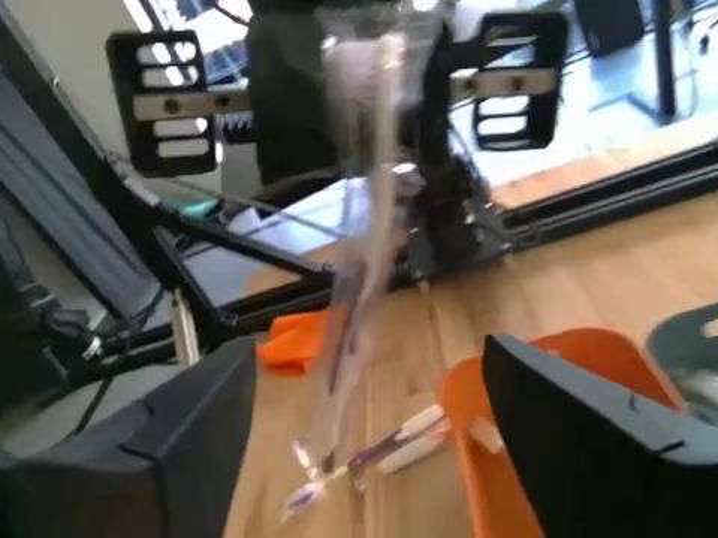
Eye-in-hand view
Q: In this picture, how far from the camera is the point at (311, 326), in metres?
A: 0.625 metres
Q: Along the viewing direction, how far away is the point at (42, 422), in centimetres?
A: 234.7 centimetres
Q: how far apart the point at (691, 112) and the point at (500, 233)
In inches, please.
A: 89.7 inches
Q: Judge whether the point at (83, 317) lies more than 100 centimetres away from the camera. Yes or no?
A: no
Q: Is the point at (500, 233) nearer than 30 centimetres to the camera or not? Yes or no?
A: no
